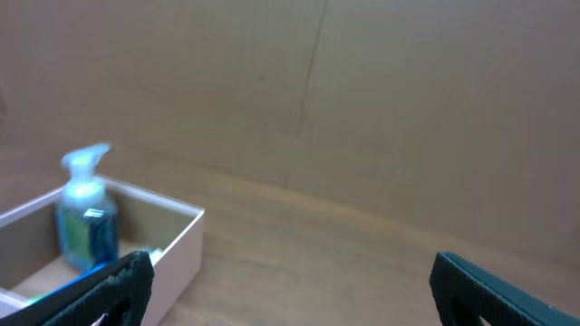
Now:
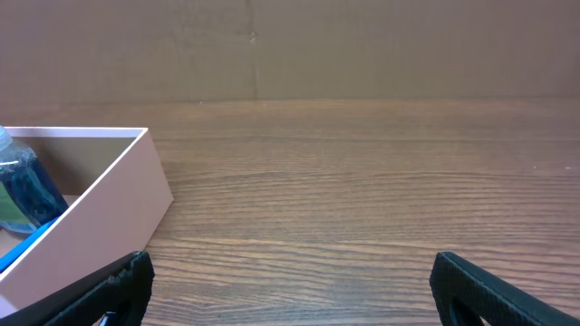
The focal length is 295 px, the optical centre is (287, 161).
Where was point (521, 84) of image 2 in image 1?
[516, 241]
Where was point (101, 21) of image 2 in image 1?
[182, 97]
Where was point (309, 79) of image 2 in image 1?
[334, 185]
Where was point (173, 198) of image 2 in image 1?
[200, 268]
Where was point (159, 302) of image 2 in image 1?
out of view
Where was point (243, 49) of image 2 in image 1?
[286, 148]
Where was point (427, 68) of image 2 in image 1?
[436, 205]
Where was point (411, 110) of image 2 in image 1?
[416, 238]
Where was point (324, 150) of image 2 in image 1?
[333, 258]
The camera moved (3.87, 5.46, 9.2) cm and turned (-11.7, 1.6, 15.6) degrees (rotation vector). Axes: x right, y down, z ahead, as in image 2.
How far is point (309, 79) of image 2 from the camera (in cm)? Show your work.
Same point in image 1: (334, 185)
Lens distortion: small
With the camera's turn undone = (334, 185) rotated by (11.7, -1.6, -15.6) degrees = (323, 113)
Shift in y = 113 − 79 = 34 px
Pixels from centre = 113 − 161 = -48 px
Depth = (focal length × move down − pixels from centre × move ahead) / shift = (295 × 5.46 − (-48) × 9.2) / 34 = (1610.7 − (-441.6)) / 34 = 2052.3 / 34 = 60.4 cm
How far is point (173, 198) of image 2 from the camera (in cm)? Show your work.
Same point in image 1: (200, 268)
Lens distortion: small
With the camera's turn undone = (200, 268) rotated by (11.7, -1.6, -15.6) degrees = (219, 224)
Shift in x = 219 − 173 = 46 px
Pixels from centre = 219 − 287 = -68 px
Depth = (focal length × move right − pixels from centre × move ahead) / shift = (295 × 3.87 − (-68) × 9.2) / 46 = (1141.65 − (-625.6)) / 46 = 1767.25 / 46 = 38.4 cm
